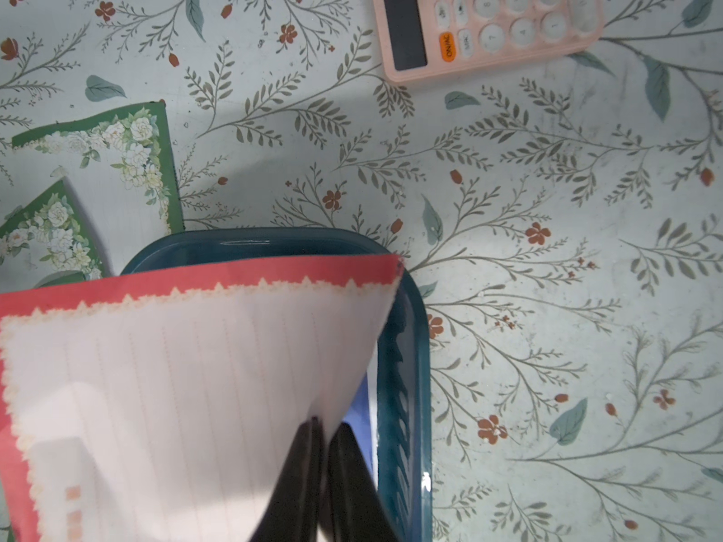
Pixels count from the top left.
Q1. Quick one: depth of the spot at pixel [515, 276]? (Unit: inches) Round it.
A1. 9 inches

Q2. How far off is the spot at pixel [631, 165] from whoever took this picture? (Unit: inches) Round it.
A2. 9 inches

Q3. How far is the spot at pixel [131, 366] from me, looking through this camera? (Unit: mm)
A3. 82 millimeters

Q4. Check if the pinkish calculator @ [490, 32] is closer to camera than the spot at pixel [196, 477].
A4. no

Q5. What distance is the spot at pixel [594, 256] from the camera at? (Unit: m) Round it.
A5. 0.22 meters

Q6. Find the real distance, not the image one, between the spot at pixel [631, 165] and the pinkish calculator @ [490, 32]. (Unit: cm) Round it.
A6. 12 centimeters

